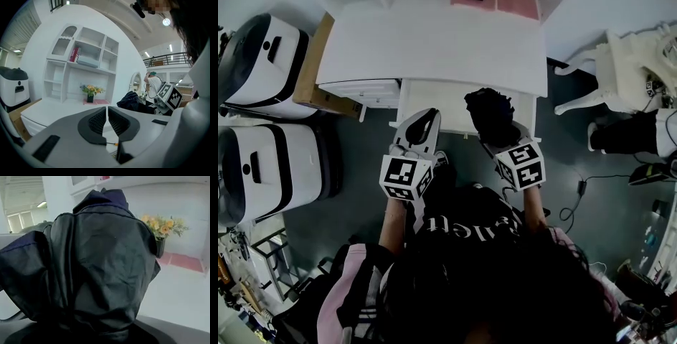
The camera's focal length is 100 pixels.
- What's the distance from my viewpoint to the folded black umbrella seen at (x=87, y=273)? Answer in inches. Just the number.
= 2.5
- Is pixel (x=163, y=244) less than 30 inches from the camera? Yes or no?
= Yes
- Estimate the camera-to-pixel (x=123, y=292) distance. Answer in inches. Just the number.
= 2.7
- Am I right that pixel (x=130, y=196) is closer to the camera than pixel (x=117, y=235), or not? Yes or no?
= No
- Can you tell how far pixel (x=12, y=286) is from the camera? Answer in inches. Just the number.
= 2.3
